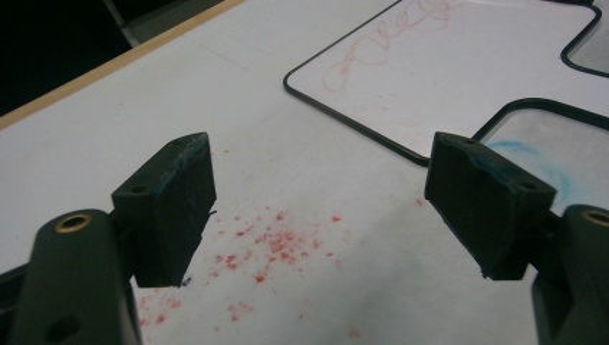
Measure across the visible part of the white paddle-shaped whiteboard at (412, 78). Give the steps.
Real size ≈ 18.3 cm
Edges: (300, 98), (560, 53)
Size in the image = sqrt((560 - 300)^2 + (98 - 53)^2) = 264 px
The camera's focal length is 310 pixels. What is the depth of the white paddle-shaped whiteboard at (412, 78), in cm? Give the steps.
Depth = focal length * real size / size in the image = 310 * 18.3 / 264 = 21.5 cm
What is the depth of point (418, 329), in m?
0.13
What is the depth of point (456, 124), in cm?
19.1
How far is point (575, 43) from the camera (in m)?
0.21
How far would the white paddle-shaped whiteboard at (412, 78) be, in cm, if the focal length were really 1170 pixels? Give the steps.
Depth = focal length * real size / size in the image = 1170 * 18.3 / 264 = 81.1 cm
